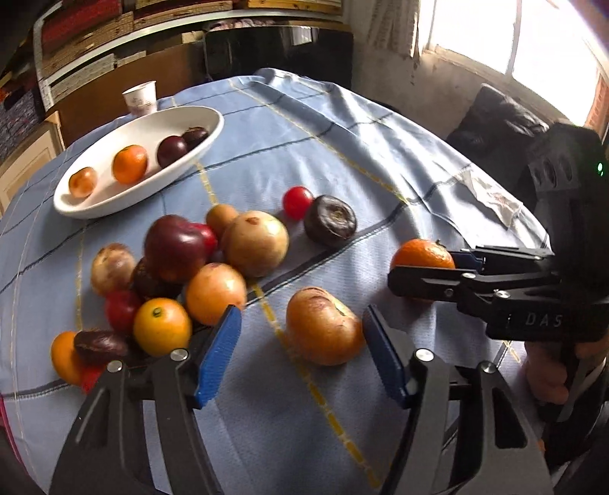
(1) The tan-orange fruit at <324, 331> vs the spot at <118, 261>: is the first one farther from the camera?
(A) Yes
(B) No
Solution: (B) No
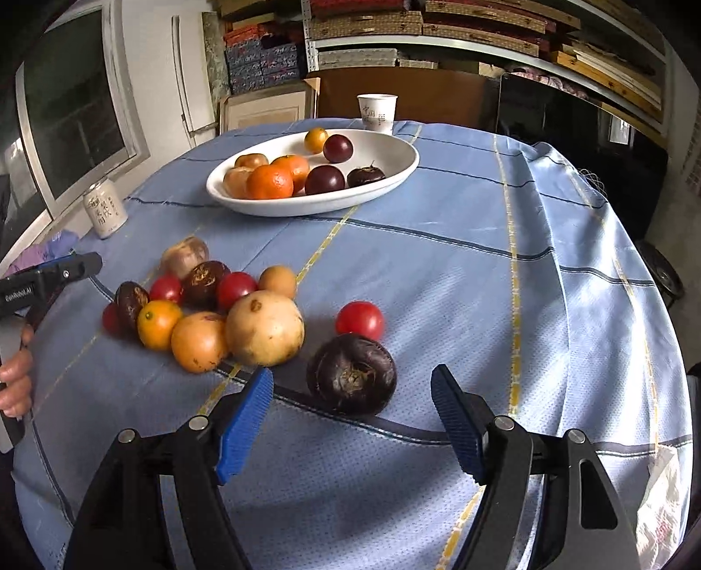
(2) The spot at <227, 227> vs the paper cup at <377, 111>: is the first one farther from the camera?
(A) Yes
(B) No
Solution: (B) No
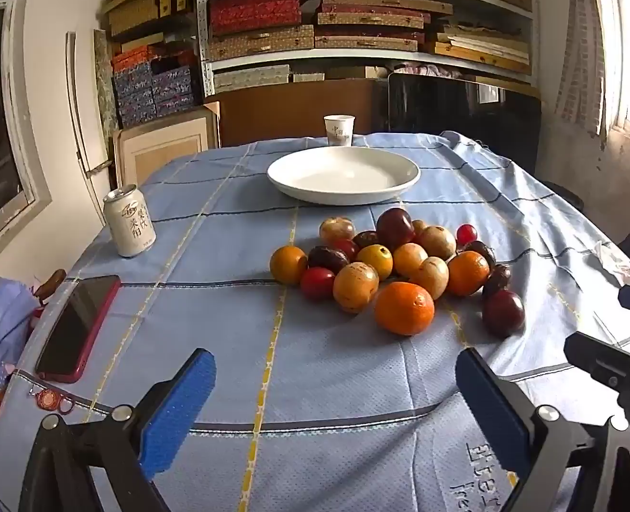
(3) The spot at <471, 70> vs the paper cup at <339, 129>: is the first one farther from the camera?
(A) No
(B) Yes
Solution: (B) Yes
